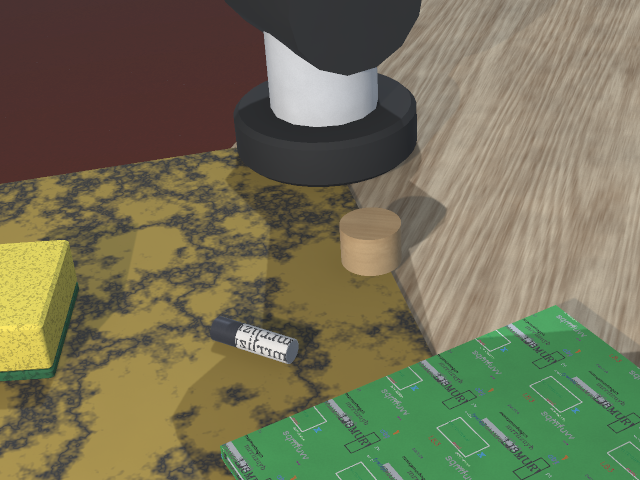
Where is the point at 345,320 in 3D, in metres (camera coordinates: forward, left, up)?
(0.607, -0.015, -0.047)

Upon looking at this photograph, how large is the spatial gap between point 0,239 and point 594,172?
1.350 ft

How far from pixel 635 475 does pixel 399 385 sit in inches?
4.90

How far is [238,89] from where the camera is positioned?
3.163 metres

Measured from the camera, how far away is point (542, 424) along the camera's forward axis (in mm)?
511

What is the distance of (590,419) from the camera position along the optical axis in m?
0.512

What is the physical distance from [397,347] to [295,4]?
22.8cm

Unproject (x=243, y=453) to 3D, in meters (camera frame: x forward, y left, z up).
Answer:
(0.507, 0.037, -0.103)

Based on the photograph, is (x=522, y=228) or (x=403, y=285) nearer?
(x=403, y=285)

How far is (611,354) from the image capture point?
0.552 m

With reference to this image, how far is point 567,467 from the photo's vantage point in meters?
0.486

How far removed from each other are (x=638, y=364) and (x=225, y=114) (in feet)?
8.318

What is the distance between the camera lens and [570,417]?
51.4 cm

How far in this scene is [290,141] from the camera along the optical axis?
28.53 inches

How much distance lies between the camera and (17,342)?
564 millimetres

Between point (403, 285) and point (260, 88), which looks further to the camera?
point (260, 88)
